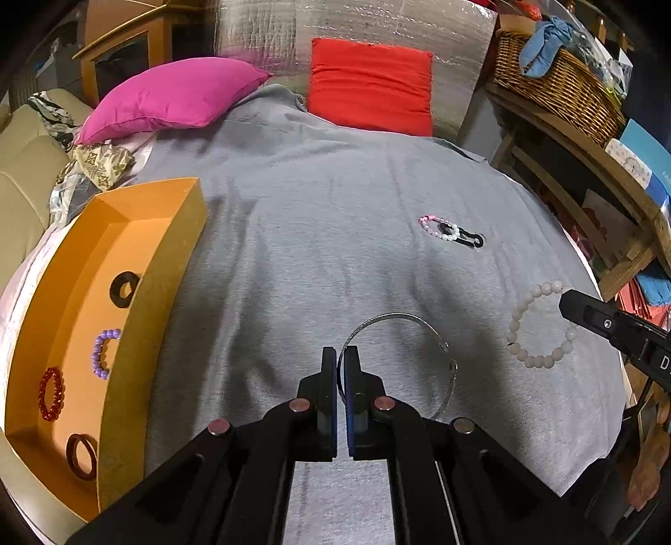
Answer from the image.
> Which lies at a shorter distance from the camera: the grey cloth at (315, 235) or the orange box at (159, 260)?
The orange box is nearer.
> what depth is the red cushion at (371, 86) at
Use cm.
Approximately 60.3 centimeters.
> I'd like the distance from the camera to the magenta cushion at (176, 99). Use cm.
The camera is 29.5 centimeters from the magenta cushion at (176, 99).
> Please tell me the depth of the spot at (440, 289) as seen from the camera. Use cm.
26.7 centimeters, roughly.
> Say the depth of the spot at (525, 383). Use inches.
About 8.2 inches.
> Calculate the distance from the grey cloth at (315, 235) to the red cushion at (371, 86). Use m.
About 0.644 meters.
